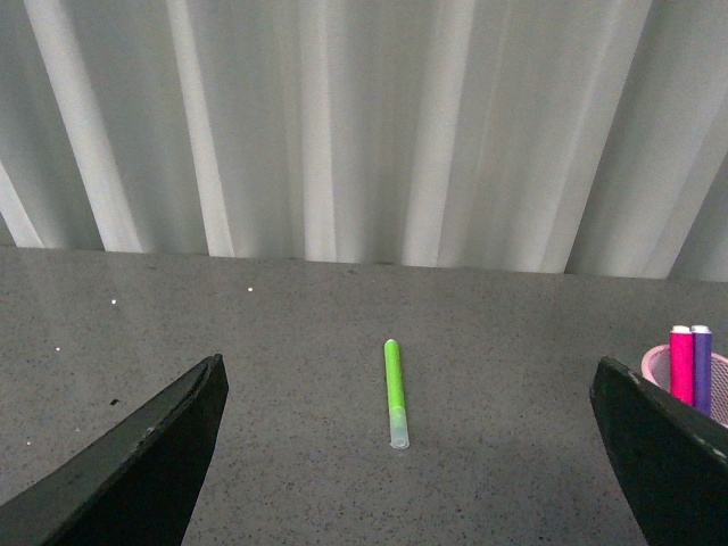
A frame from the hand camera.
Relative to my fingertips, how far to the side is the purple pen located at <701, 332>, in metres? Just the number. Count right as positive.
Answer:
0.268
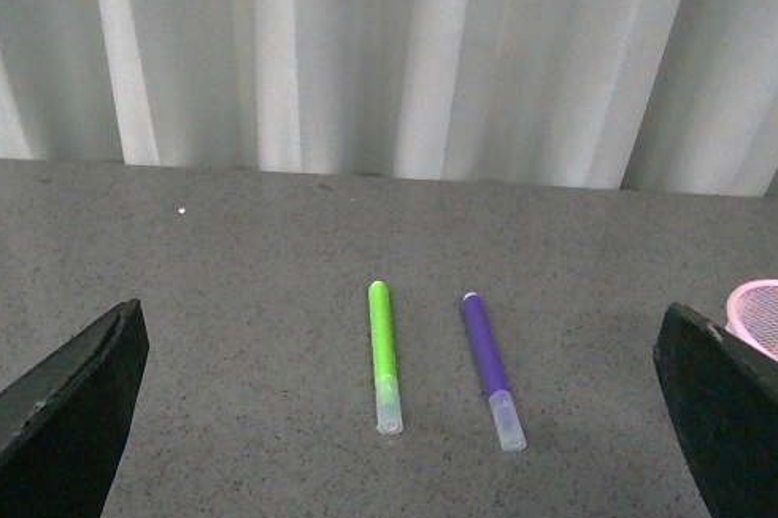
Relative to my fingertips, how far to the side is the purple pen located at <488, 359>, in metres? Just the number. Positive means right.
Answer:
0.097
